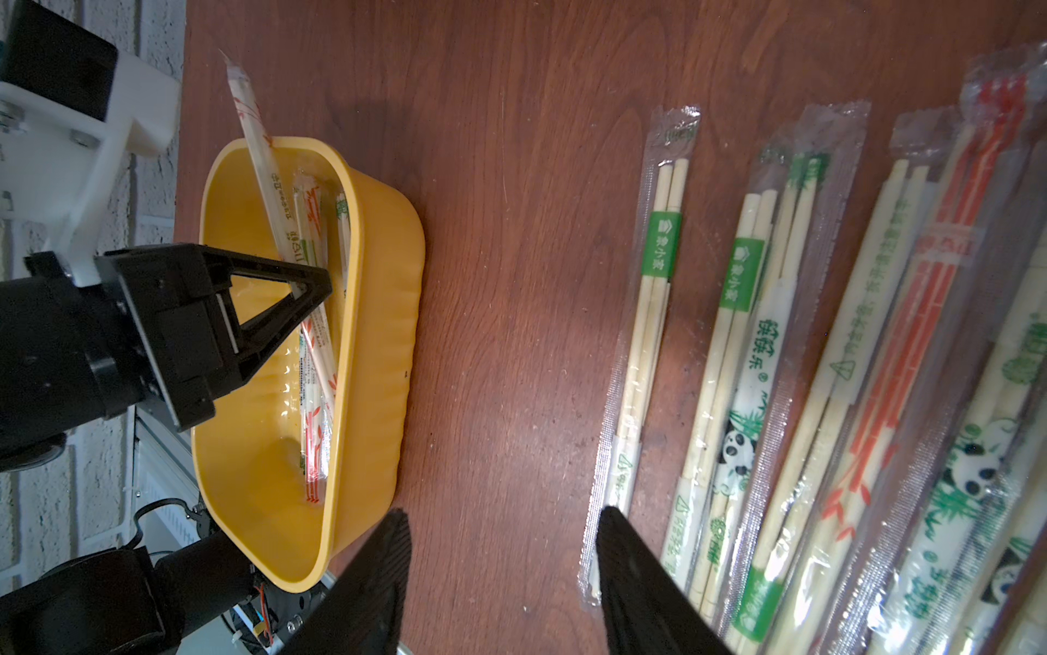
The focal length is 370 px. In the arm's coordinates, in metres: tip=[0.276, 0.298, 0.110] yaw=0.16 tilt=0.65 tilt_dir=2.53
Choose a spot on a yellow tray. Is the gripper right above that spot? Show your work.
Yellow tray: at (289, 533)
Going straight down, the gripper lands at: (606, 431)
Offset right in the picture ≈ -0.210 m
Offset up in the picture ≈ -0.089 m
Picture right, in the arm's axes = (cos(yaw), sin(yaw)) = (cos(0.16), sin(0.16)) = (0.987, 0.159)
Picture up, in the arm's axes = (-sin(yaw), cos(yaw)) = (-0.159, 0.987)
Move = offset right · picture right + offset up · picture up = -0.210 · (0.987, 0.159) + (-0.089) · (-0.159, 0.987) = (-0.193, -0.121) m
New position = tip + move = (0.276, 0.298) + (-0.193, -0.121) = (0.083, 0.177) m
Distance to move = √((-0.193)² + (-0.121)²) = 0.228 m
Lined up (within 0.02 m)? 0.228 ≥ 0.02, so no
